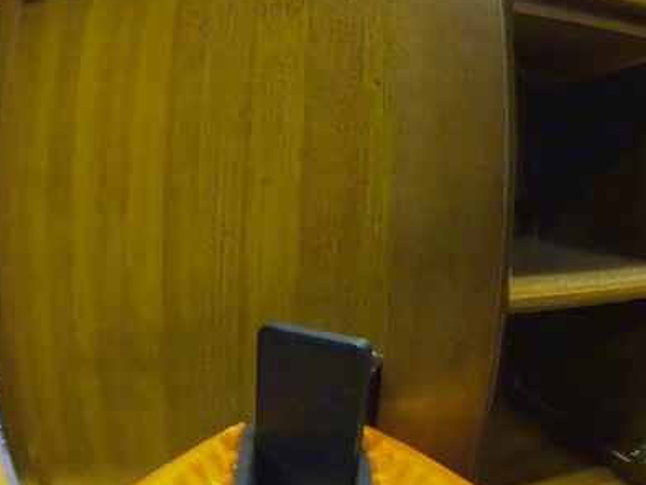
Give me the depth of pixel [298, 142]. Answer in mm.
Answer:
172 mm
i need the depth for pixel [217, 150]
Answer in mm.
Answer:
184 mm
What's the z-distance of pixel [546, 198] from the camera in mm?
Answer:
628 mm
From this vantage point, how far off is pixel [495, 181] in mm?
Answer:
137 mm
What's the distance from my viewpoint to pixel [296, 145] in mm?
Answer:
173 mm
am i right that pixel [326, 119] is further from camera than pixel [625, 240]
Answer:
no
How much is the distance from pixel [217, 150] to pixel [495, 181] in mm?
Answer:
100 mm
